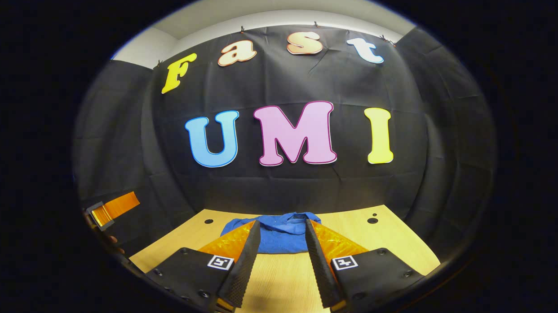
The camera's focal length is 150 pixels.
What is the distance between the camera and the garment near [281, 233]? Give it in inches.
About 21.7 inches.
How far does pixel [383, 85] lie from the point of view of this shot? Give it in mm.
Depth: 530 millimeters.
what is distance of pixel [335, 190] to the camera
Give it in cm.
Close to 64.9 centimeters.
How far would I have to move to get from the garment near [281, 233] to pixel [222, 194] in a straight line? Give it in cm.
Roughly 42.7 centimeters in a straight line.
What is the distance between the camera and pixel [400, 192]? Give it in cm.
Close to 57.8 centimeters.
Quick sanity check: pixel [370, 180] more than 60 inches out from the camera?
nope
